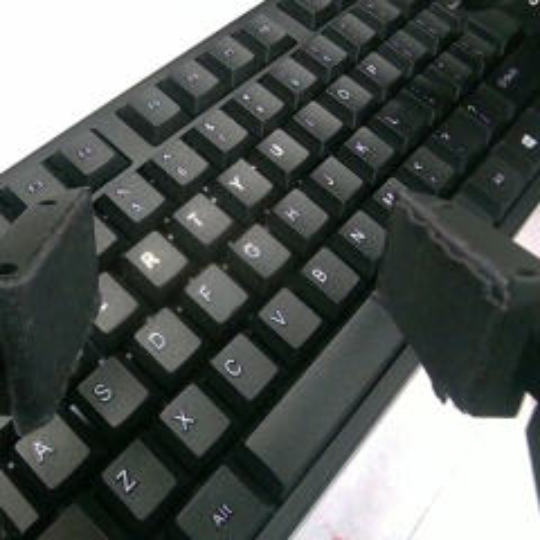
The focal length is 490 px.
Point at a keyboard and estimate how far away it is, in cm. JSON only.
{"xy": [471, 138], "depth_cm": 17.0}
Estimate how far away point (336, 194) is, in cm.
15.3
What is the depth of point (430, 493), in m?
0.14
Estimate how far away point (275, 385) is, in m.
0.13
